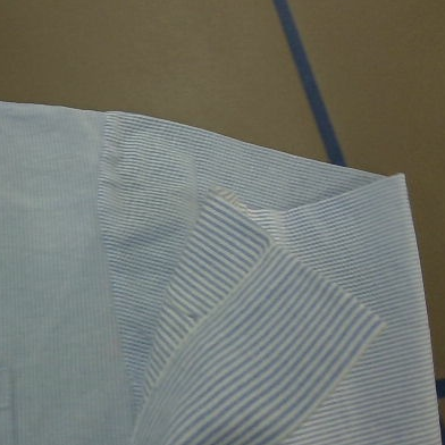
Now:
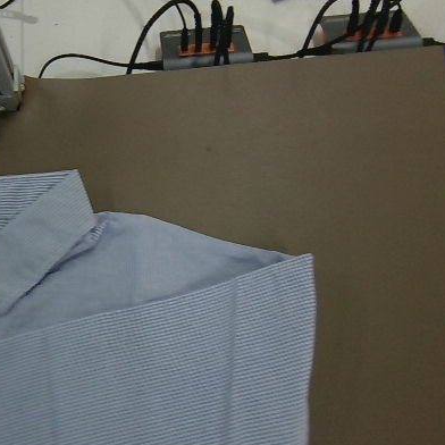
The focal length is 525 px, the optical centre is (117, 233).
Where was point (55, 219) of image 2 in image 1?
out of view
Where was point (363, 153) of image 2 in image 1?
[155, 0]
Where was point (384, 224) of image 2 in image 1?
[176, 65]
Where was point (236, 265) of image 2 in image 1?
[21, 124]
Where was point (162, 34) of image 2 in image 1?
out of view
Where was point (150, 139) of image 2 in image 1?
out of view
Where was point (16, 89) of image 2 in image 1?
out of view
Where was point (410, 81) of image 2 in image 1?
out of view
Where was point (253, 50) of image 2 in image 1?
out of view
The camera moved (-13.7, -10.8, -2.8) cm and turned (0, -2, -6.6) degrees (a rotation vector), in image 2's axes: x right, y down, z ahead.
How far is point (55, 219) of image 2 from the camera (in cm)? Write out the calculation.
Same point in image 1: out of view, so can't triangulate
Depth by eye ≈ 40.2 cm
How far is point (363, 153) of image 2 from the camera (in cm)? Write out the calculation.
Same point in image 1: (155, 0)
Lens distortion: small
With the camera's turn undone = (155, 0) rotated by (0, 2, 6.6) degrees = (200, 6)
Disparity in x = 200 - 363 = -163 px
Pixels from centre = 200 - 117 = 83 px
Depth = (focal length · move right - pixels from centre · move ahead) / disparity = (525 · (-13.7) - 83 · (-2.8)) / (-163) = (-7192.5 - (-232.4)) / (-163) = -6960.1 / (-163) = 42.7 cm
